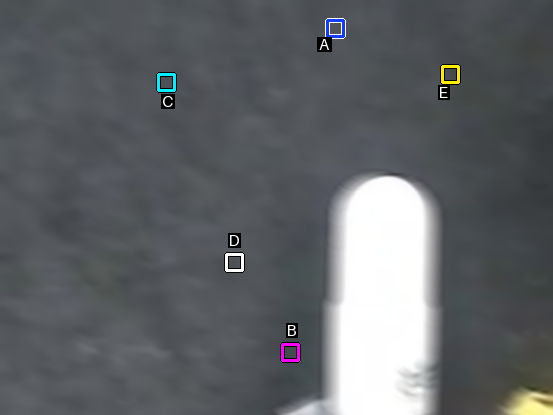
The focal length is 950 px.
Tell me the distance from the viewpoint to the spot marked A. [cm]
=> 11.3 centimeters from the camera.
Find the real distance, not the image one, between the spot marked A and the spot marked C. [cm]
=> Estimated: 2.1 centimeters.
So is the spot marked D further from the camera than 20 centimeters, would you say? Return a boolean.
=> False
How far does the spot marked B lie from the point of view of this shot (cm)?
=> 12.1 centimeters from the camera.
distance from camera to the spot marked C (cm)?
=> Approximately 11.6 centimeters.
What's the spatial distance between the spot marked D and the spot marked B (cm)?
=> Approximately 1.4 centimeters.
